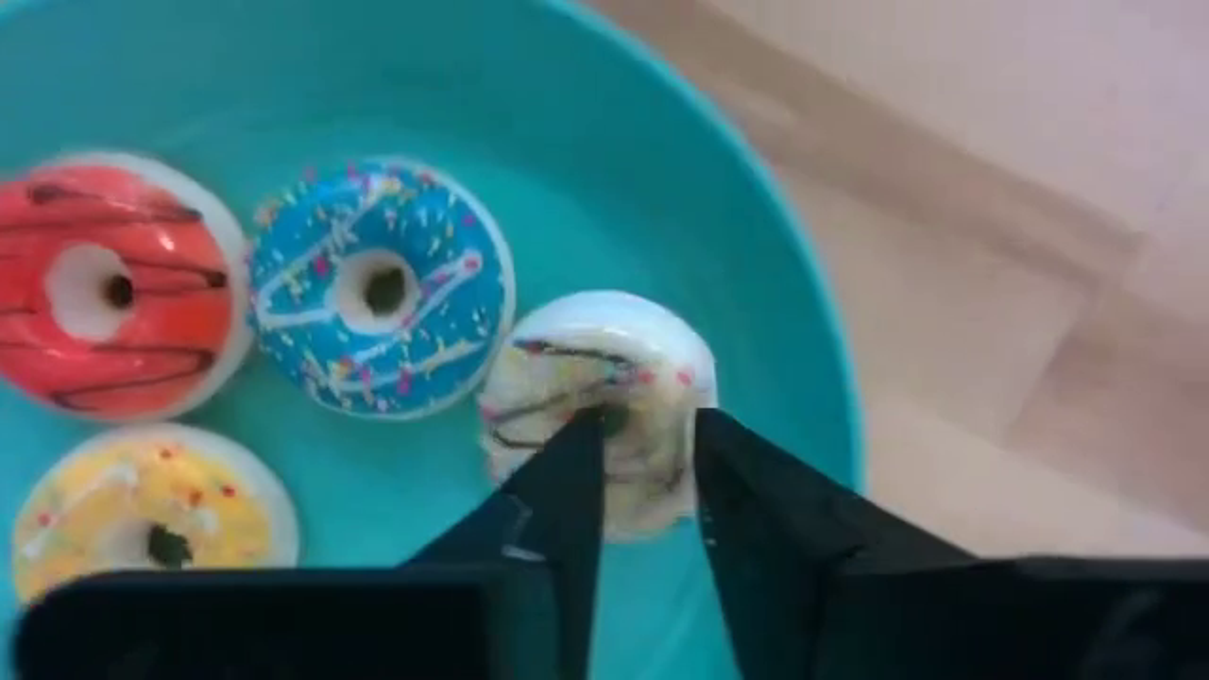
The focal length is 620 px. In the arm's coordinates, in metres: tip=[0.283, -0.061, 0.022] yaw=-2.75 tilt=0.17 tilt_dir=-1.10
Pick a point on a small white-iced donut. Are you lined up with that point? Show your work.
Small white-iced donut: at (565, 378)
Where the gripper would land: (661, 439)
Gap right in the image ≈ -0.017 m
Gap up in the image ≈ 0.011 m
Image right, in the arm's axes = (cos(yaw), sin(yaw)) = (cos(-2.75), sin(-2.75)) = (-0.924, -0.382)
Image up, in the arm's axes = (-sin(yaw), cos(yaw)) = (0.382, -0.924)
Move = gap right × image right + gap up × image up = -0.017 × (-0.924, -0.382) + 0.011 × (0.382, -0.924) = (0.020, -0.004) m
Goal = tip + move = (0.283, -0.061) + (0.020, -0.004) = (0.303, -0.065) m
Distance to move = √(0.020² + (-0.004)²) = 0.02040 m
Lined up (within 0.02 m)? 0.02040 ≥ 0.02, so no
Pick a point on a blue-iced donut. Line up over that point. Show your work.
Blue-iced donut: at (378, 286)
Where the gripper would land: (661, 439)
Gap right in the image ≈ -0.053 m
Gap up in the image ≈ 0.025 m
Image right, in the arm's axes = (cos(yaw), sin(yaw)) = (cos(-2.75), sin(-2.75)) = (-0.924, -0.382)
Image up, in the arm's axes = (-sin(yaw), cos(yaw)) = (0.382, -0.924)
Move = gap right × image right + gap up × image up = -0.053 × (-0.924, -0.382) + 0.025 × (0.382, -0.924) = (0.059, -0.003) m
Goal = tip + move = (0.283, -0.061) + (0.059, -0.003) = (0.342, -0.064) m
Distance to move = √(0.059² + (-0.003)²) = 0.059 m
Lined up before the move (within 0.02 m)? 0.059 ≥ 0.02, so no
